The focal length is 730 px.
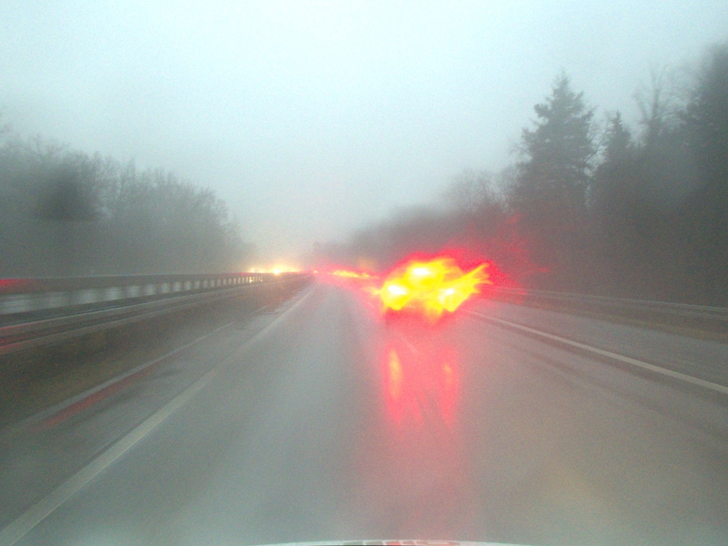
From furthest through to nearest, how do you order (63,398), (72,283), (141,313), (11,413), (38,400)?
1. (141,313)
2. (72,283)
3. (63,398)
4. (38,400)
5. (11,413)

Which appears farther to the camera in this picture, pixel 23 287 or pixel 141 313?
pixel 141 313

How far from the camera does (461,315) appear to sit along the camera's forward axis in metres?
18.0

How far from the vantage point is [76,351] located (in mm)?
11323

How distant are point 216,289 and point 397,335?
888 centimetres

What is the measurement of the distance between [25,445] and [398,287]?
1226 cm

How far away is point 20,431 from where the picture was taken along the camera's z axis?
6505 mm

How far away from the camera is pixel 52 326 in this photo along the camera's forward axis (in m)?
9.57

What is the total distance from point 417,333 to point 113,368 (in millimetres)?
8897

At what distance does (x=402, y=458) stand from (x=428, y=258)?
12056 mm

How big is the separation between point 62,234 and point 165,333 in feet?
12.1

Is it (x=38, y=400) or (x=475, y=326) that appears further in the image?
(x=475, y=326)

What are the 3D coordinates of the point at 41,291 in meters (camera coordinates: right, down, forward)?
(-4.27, 0.24, 9.73)

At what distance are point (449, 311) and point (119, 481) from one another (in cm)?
1302

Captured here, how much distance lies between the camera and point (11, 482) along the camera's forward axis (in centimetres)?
566

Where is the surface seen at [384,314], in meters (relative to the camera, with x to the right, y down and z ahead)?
(0.50, 0.97, 17.84)

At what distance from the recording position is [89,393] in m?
8.65

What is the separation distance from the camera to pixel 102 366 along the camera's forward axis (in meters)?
10.3

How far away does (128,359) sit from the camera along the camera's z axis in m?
11.4

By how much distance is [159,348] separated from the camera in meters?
12.6

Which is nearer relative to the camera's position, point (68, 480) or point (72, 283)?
point (68, 480)

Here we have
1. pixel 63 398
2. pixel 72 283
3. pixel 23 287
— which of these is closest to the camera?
pixel 63 398

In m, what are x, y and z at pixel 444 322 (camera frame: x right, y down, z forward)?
(1.96, 1.16, 17.98)
